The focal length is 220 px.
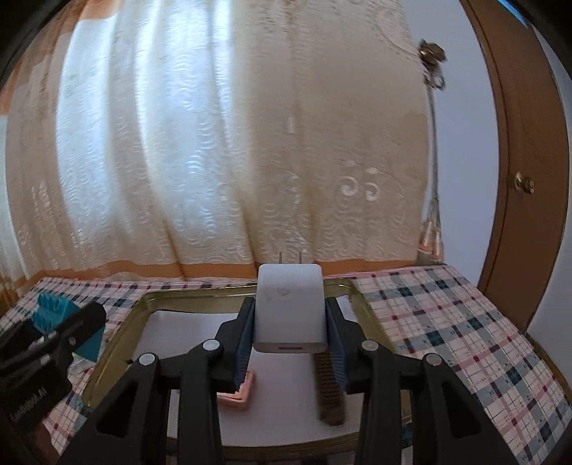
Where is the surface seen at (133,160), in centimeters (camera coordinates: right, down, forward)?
(-25.4, -14.1, 27.3)

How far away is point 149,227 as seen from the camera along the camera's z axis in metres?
0.33

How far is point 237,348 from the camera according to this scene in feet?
0.25

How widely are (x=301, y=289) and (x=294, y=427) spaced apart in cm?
13.2

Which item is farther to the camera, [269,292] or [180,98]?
[180,98]

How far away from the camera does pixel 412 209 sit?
1.075 ft

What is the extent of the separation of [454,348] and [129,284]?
565mm

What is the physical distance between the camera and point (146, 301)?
0.831 feet

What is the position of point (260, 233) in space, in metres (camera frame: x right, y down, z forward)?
(-0.046, -0.022, 0.354)

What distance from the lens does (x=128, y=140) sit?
257 mm

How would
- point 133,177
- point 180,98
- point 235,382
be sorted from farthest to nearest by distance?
1. point 133,177
2. point 180,98
3. point 235,382

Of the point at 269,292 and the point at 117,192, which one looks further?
the point at 117,192

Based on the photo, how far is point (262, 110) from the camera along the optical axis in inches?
10.68

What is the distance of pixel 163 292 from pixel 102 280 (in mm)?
280

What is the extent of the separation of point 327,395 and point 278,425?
50 mm

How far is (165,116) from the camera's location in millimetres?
256

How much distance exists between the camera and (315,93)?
25.0 cm

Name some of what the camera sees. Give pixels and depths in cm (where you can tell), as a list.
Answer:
- plaid cloth [447,322]: 23.4 cm
- wooden door [518,143]
- pink square block [240,393]
- white USB wall charger [290,308]: 10.6 cm
